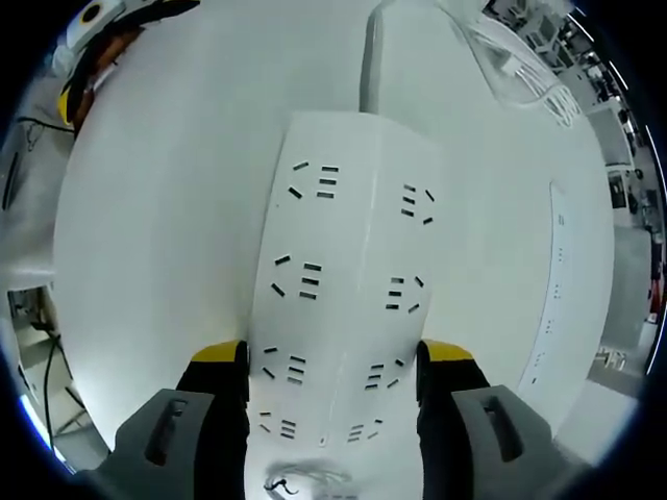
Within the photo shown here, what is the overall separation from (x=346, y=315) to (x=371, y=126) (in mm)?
89

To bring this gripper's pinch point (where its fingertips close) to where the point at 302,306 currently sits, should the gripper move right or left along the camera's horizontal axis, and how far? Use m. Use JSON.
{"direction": "left", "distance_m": 0.024}

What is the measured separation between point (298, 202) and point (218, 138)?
0.09 metres

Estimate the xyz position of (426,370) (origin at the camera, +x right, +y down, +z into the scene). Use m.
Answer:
(0.041, 0.052, 0.078)

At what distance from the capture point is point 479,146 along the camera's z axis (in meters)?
0.14

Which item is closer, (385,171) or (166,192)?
(385,171)

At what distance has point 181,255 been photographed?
0.12 meters

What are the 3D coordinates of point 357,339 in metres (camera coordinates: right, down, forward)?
(0.011, 0.040, 0.092)

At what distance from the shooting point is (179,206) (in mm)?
118

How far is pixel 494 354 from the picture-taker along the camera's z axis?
0.14 meters

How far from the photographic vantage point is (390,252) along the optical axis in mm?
94

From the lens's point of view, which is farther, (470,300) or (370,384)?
(470,300)

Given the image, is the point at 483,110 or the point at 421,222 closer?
the point at 421,222

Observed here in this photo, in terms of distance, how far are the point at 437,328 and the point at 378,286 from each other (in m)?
0.07

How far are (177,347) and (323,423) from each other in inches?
4.42

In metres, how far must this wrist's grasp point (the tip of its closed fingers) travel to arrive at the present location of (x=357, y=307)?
0.05

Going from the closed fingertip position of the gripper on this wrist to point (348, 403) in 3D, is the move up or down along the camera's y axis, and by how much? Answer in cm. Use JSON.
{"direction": "down", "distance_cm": 2.1}

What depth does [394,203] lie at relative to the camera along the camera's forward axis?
0.307 feet

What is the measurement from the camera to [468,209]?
0.14 m

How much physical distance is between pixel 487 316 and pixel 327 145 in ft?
0.55

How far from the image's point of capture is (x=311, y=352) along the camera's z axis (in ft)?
0.30

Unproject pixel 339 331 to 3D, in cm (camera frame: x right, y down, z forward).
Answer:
(0.3, 3.6, 9.1)

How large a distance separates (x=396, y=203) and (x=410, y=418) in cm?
16.5

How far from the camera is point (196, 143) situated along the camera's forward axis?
0.388 feet

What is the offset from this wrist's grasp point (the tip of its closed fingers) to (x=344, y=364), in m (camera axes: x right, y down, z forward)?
(-0.006, -0.003, -0.038)
